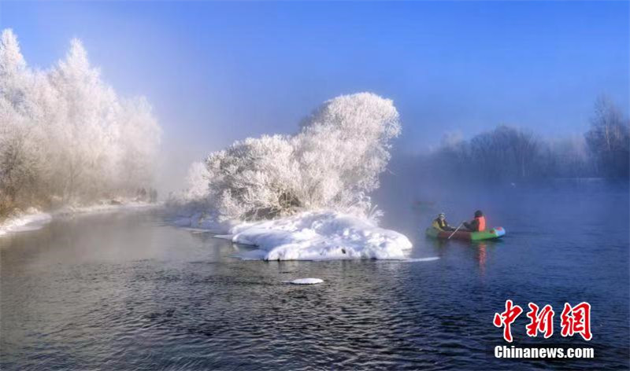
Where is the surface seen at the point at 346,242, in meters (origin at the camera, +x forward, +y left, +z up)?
(29.81, -1.93, -3.55)

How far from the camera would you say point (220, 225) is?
45.2 m

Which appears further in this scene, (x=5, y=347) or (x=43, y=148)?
(x=43, y=148)

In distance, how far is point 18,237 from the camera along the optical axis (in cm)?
3950

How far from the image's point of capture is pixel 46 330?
16.0 meters

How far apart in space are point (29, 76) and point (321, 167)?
1732 inches

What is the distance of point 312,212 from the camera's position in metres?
40.0

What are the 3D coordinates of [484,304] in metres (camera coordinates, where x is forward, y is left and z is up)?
(18.12, -6.41, -4.51)

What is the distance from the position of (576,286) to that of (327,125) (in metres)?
34.5

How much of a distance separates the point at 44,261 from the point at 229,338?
19.2m

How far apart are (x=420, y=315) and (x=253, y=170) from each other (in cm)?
2930

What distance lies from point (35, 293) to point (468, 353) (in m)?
18.0

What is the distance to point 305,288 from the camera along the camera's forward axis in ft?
69.3

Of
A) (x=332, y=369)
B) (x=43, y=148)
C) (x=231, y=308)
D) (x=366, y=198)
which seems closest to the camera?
(x=332, y=369)

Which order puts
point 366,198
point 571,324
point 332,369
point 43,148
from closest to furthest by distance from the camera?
point 332,369 → point 571,324 → point 366,198 → point 43,148

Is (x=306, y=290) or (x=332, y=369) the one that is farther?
(x=306, y=290)

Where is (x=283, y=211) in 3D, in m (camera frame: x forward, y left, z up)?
(41.84, 2.71, -2.30)

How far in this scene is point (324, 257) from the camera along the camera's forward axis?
90.7ft

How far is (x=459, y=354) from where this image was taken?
1343 cm

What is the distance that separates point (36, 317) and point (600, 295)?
21.4 meters

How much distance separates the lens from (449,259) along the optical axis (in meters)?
27.4

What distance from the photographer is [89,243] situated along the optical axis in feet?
122

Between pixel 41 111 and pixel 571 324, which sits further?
pixel 41 111
